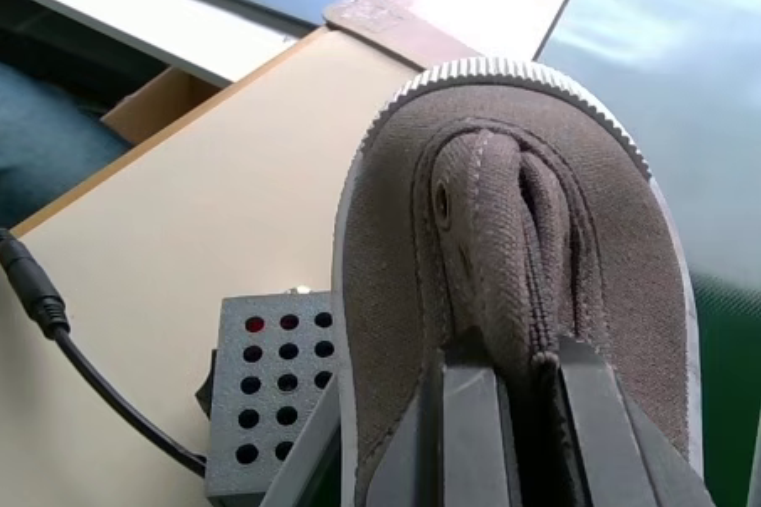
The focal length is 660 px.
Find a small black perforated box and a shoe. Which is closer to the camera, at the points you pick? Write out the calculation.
Small black perforated box: pixel (276, 339), depth: about 17.0 cm
Shoe: pixel (504, 214), depth: about 9.7 cm
Depths: 9.7 < 17.0
Closer: shoe
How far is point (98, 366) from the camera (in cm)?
19.0
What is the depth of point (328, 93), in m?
0.26
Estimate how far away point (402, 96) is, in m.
0.12
